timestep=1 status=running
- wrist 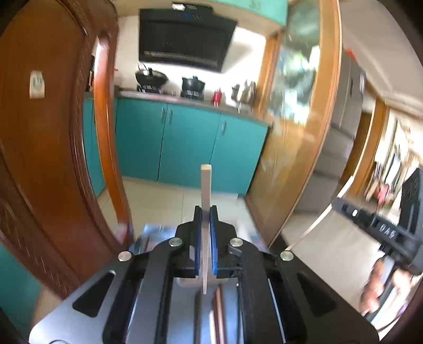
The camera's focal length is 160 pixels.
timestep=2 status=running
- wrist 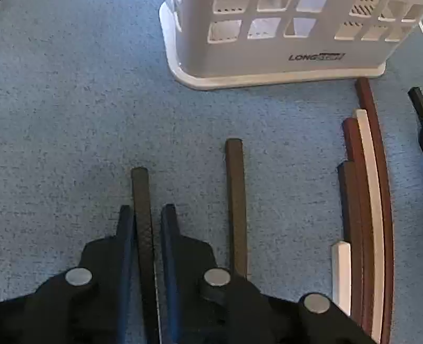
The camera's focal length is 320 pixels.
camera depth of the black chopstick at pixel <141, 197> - 13.4 centimetres.
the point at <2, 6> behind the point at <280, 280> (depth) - 2.1 centimetres.
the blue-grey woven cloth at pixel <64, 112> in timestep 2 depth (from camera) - 14.2 centimetres.
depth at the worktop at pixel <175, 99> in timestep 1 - 109.6 centimetres.
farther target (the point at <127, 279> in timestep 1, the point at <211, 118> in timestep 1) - The point at <211, 118> in timestep 1.
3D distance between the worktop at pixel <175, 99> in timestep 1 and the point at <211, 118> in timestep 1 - 30.4 centimetres.
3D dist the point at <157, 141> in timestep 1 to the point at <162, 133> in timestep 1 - 7.1 centimetres.
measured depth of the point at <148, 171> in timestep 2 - 14.1 centimetres.
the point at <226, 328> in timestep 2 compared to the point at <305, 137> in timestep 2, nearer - The point at <226, 328> in timestep 2.
